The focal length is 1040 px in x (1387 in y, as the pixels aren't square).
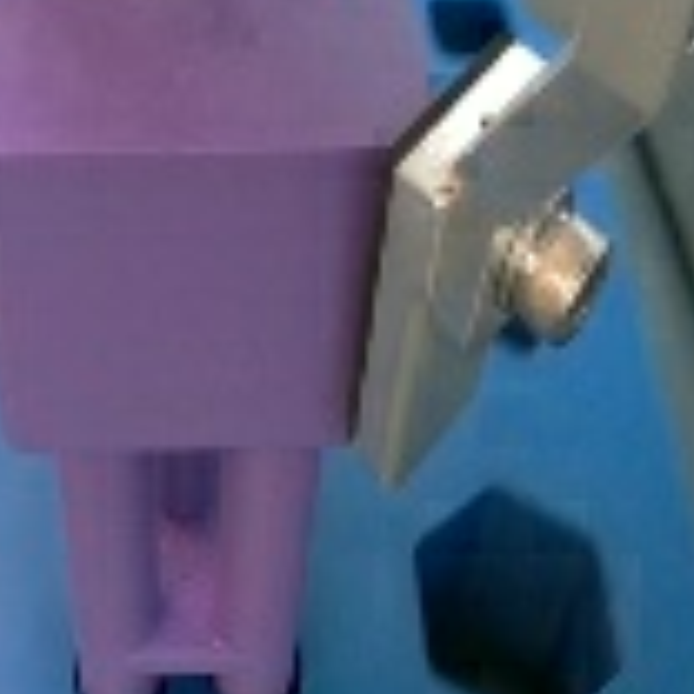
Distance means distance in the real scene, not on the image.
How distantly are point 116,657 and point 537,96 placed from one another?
111mm

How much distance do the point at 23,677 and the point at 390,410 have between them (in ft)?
0.340

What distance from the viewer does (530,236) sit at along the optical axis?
11.2 cm

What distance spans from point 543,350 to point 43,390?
147 millimetres

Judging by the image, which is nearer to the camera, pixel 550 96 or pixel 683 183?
pixel 550 96

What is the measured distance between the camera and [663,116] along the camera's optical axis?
1.178ft

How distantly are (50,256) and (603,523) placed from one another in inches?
5.75

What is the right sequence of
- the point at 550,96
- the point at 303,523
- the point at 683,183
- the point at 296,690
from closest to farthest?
the point at 550,96 < the point at 303,523 < the point at 296,690 < the point at 683,183

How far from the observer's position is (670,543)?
22.8cm

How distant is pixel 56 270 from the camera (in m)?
0.120

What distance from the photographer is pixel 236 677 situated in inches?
7.49

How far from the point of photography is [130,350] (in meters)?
0.129

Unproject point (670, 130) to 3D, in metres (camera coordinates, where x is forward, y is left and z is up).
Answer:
(0.356, -0.102, 0.051)

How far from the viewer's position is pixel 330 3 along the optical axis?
0.417 feet

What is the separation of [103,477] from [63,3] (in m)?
0.053

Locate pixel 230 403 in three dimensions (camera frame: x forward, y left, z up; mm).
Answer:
(136, 15, -6)

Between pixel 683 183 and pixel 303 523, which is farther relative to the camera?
pixel 683 183

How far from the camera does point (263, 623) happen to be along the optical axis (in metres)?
0.182

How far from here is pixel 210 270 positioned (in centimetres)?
12.2

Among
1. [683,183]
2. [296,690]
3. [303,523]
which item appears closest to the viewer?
[303,523]

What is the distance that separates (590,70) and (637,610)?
132 mm

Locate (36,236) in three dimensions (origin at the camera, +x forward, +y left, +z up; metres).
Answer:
(0.116, 0.035, 0.010)
